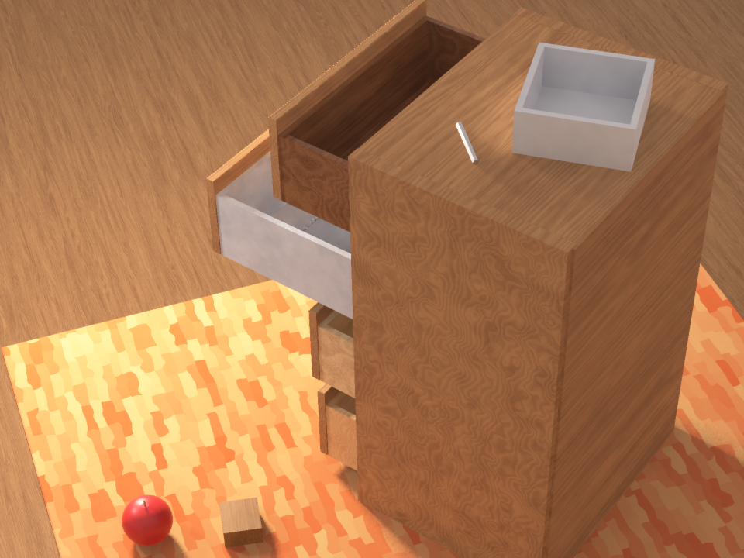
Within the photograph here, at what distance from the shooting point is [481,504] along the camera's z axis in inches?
83.12

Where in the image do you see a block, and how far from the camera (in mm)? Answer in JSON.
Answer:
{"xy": [241, 522], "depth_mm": 2216}

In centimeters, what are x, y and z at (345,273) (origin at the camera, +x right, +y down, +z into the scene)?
(-3.3, -0.6, 205.8)

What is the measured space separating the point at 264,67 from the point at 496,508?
2.562 metres

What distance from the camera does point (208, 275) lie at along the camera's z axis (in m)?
3.866

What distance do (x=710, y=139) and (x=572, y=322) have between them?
315mm

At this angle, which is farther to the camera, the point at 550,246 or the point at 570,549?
the point at 570,549

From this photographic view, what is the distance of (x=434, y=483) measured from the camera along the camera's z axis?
214.7 cm

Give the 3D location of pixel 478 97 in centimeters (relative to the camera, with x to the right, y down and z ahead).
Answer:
(12.4, -21.2, 196.2)

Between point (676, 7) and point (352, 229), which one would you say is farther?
point (676, 7)

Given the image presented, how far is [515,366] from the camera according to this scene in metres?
1.915

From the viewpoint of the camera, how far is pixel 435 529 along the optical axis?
220.6cm

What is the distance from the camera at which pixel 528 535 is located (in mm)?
2089

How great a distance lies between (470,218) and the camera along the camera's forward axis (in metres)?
1.819

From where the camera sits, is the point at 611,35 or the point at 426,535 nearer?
the point at 426,535

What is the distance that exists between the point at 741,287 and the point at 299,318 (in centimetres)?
158.1

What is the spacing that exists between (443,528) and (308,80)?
2.403 metres

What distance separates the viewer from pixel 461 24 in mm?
4609

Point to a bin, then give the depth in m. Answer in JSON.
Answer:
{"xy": [584, 97], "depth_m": 1.954}
